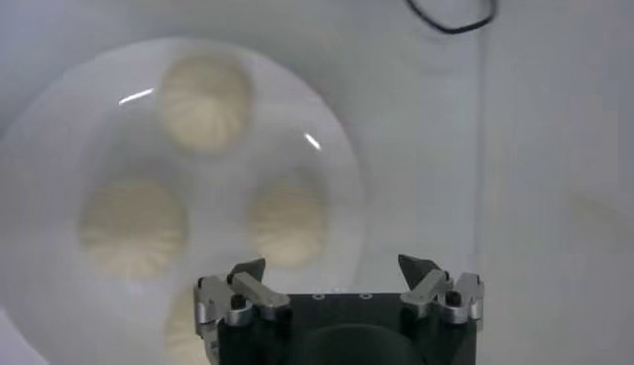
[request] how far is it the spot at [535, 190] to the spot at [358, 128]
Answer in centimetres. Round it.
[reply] 32
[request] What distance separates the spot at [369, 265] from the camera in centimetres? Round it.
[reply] 38
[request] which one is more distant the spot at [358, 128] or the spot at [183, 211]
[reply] spot at [358, 128]
